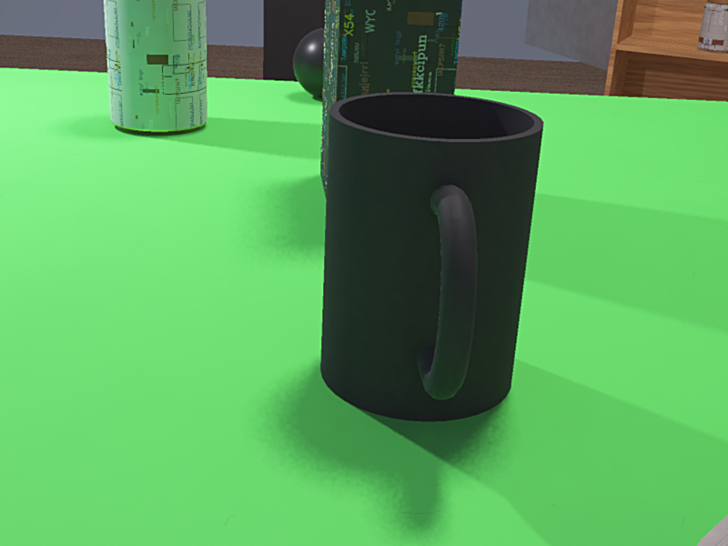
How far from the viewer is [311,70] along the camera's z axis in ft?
2.380

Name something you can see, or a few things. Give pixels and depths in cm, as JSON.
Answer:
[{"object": "mug", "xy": [405, 251], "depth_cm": 28.2}]

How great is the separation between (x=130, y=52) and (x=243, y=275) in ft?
0.844

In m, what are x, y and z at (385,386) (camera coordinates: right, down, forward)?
(0.007, 0.037, 0.301)

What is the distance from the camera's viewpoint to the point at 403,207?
277 millimetres

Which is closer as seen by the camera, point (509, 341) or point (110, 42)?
point (509, 341)

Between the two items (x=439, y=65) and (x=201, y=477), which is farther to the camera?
(x=439, y=65)

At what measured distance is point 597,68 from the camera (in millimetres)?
4688

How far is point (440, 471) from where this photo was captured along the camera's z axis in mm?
278

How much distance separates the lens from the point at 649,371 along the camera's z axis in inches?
13.53

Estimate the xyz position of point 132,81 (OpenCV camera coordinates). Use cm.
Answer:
(-15.1, -12.5, 60.6)

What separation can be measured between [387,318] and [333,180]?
4.7 centimetres

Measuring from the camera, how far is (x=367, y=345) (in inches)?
11.78

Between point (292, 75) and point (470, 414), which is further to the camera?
point (292, 75)

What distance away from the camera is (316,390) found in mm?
319

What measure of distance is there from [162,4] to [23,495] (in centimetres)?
40.5

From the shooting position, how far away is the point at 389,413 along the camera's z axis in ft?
0.998

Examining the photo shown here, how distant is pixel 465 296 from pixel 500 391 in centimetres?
7.8
